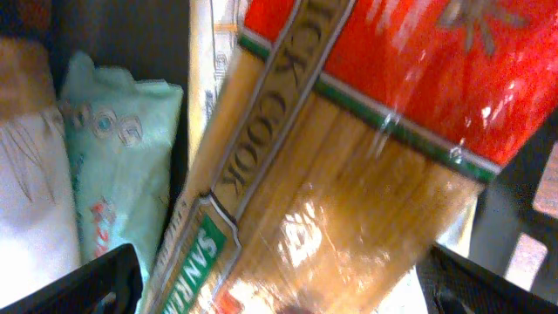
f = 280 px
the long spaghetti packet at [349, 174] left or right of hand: Right.
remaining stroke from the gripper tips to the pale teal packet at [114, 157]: 5.1 centimetres.
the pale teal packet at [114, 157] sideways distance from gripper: Left: 7.9 centimetres.
